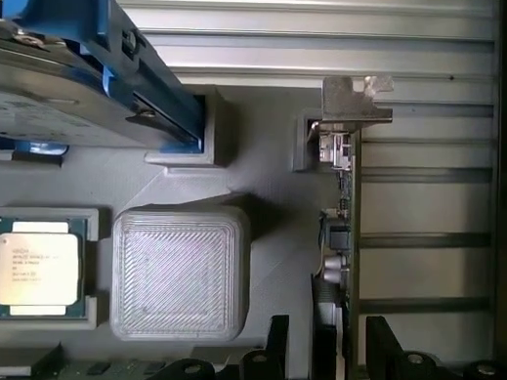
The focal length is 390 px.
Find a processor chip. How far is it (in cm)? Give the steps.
Position in the image: (37, 265)
Edges: (37, 233), (37, 305)
Span in pixels = 305 − 233 = 72 px
Physical span ≈ 3.7 cm
Distance = focal length × physical span ÷ span in pixels = 390 × 3.7 ÷ 72 = 20.0 cm
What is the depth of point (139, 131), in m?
0.157
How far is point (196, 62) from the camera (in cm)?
22.8
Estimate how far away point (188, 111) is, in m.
0.159
